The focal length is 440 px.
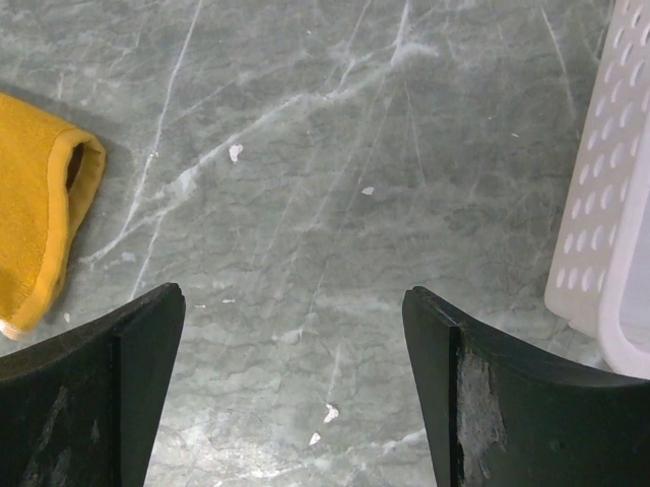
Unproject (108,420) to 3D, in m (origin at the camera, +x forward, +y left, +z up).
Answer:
(0.093, 0.047, -0.038)

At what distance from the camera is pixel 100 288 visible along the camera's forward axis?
25.2 centimetres

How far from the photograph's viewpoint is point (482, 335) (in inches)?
3.80

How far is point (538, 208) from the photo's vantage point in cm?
21.2

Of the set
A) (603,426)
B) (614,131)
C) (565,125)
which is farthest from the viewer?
(565,125)

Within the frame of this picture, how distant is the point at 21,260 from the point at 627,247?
11.53 inches

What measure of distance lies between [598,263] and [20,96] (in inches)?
12.70

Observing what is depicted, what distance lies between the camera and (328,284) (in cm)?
22.8

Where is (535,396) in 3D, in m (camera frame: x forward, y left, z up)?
(0.062, -0.029, -0.021)

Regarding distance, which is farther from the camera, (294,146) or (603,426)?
(294,146)

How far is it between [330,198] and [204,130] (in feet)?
0.271

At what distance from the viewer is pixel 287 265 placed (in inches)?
9.15

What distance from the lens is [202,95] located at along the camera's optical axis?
246 millimetres

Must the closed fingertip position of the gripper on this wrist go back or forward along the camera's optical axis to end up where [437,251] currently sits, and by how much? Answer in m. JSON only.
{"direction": "forward", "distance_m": 0.070}

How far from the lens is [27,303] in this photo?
0.806 ft

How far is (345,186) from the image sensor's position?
22.9cm

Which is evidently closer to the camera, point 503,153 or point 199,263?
point 503,153

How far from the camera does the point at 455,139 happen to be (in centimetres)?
22.0

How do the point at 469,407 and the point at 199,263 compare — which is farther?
the point at 199,263

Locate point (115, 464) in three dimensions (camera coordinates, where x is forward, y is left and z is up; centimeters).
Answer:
(9.6, 4.7, -4.9)

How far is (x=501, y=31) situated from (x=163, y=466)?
289 millimetres

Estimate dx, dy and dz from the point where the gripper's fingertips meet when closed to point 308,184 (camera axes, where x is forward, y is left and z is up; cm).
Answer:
(8.4, -0.2, 4.9)

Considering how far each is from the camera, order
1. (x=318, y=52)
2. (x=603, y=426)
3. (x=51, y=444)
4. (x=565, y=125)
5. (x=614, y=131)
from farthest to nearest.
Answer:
(x=318, y=52)
(x=565, y=125)
(x=614, y=131)
(x=51, y=444)
(x=603, y=426)

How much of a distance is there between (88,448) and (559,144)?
22.0cm

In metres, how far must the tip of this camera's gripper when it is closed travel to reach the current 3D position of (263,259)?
0.089

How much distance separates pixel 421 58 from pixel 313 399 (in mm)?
183

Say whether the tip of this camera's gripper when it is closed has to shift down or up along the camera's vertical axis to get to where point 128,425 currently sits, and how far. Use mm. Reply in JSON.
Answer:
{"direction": "down", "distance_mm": 25}
